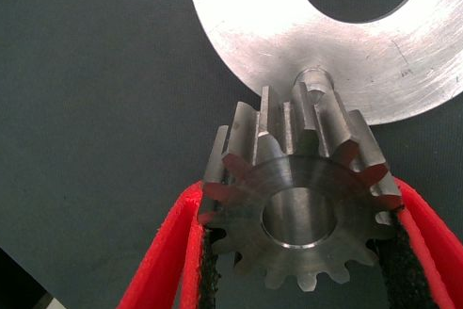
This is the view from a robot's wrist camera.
width of the gear at x=306, y=192 in scene	3.8 cm
more remote of the gear at x=306, y=192 and the disc at x=397, y=65	The disc
line length the disc at x=397, y=65 to the gear at x=306, y=192	8.7 cm
